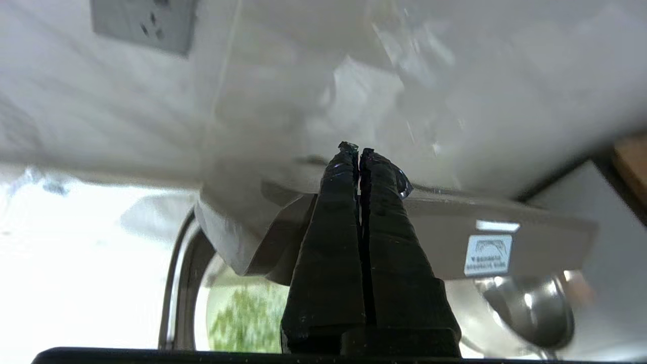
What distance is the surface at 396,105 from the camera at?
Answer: 49.6 cm from the camera.
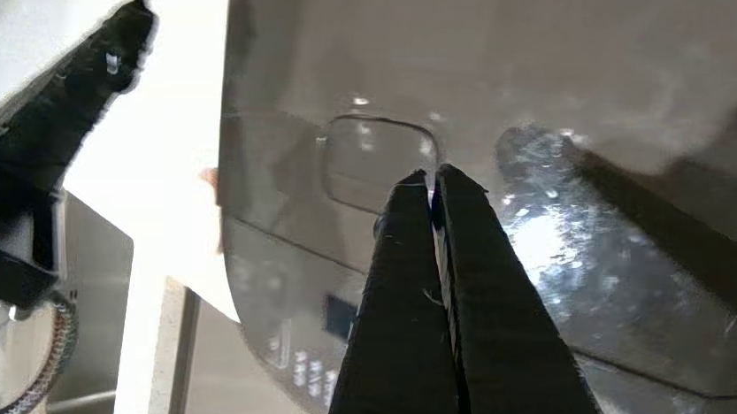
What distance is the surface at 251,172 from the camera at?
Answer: 25.9 cm from the camera.
